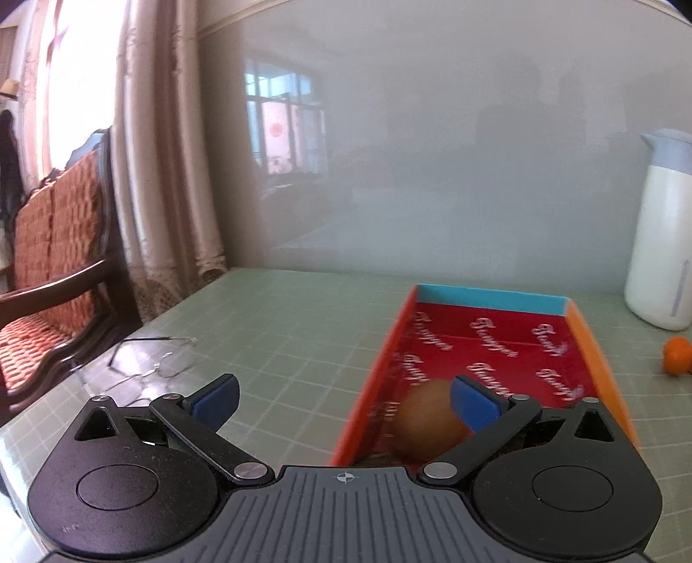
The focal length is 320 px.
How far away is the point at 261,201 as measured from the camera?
0.577 meters

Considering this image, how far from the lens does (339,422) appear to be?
234mm

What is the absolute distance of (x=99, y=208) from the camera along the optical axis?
0.573 meters

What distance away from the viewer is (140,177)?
47.5cm

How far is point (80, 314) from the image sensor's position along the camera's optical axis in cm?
64.8

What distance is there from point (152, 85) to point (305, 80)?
29.8cm

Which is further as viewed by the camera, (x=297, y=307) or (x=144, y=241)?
(x=144, y=241)

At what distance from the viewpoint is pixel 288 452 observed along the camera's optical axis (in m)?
0.208

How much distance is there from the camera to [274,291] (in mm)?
480

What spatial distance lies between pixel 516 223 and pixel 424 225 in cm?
14.4

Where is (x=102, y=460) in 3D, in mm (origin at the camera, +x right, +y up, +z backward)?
(-56, -37, -52)

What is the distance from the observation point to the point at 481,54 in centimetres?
34.1

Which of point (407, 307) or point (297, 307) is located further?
point (297, 307)

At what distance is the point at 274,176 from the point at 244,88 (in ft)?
0.634

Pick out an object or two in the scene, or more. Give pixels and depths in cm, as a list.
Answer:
- box (598, 359): 18.1 cm
- kiwi (426, 422): 17.9 cm

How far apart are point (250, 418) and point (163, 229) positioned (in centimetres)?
45.9

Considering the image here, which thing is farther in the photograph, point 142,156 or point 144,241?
point 144,241

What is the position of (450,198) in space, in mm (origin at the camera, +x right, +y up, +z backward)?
(157, 152, -453)
